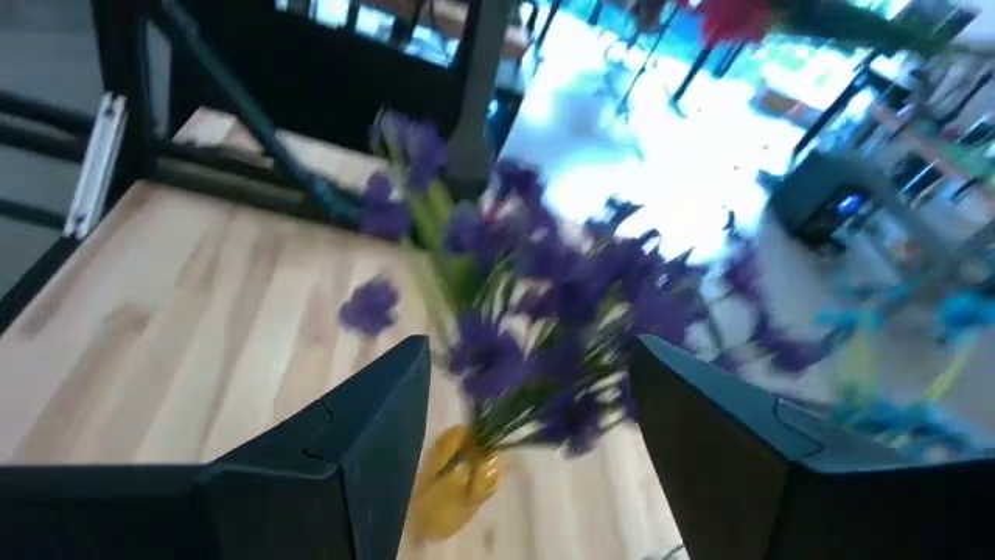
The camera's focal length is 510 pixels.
* **sideways and up-down fingertip shift to the yellow vase:** 40 mm to the left and 235 mm down
* **the yellow vase forward separation from fingertips along the gripper's axis:** 221 mm
